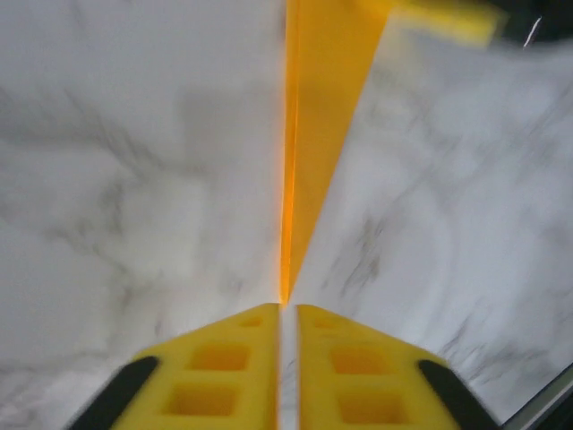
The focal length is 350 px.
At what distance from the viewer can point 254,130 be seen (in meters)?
0.13

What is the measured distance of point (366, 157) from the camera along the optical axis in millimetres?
164

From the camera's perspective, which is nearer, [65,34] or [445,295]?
[65,34]

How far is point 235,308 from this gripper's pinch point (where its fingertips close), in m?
0.05

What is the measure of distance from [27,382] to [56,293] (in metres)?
0.03

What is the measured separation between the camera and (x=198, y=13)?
0.388 ft

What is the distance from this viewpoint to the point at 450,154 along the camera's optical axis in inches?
7.74

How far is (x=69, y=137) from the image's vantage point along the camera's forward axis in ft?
0.34

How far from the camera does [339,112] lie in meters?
0.15

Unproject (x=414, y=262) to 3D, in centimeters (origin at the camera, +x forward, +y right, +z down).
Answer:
(18.9, 6.9, 2.7)

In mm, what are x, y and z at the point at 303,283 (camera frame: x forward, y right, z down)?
(152, 8, 30)

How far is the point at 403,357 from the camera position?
6.4cm

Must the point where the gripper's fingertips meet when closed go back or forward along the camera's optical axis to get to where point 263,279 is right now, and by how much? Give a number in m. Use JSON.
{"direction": "forward", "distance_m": 0.046}

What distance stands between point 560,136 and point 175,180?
29.1 centimetres

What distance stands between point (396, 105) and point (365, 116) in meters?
0.02

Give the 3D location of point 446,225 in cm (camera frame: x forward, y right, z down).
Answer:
(20.0, 9.2, 0.7)

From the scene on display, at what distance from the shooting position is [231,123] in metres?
0.13

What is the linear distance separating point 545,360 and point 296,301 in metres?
0.27

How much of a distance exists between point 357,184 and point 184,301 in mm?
91

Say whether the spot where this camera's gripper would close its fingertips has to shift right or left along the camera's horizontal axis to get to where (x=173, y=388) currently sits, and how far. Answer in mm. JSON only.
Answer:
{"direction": "left", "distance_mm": 19}

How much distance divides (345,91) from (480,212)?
12.6 centimetres

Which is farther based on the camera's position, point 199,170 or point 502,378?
point 502,378

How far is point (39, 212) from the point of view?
0.10 m

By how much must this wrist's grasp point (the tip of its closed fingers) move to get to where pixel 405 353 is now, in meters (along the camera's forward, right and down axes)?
(-0.030, 0.022, -0.003)

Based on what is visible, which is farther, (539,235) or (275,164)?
(539,235)

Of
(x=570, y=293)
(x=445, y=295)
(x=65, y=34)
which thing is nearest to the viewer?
(x=65, y=34)

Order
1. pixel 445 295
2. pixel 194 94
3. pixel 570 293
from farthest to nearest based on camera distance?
pixel 570 293 > pixel 445 295 > pixel 194 94
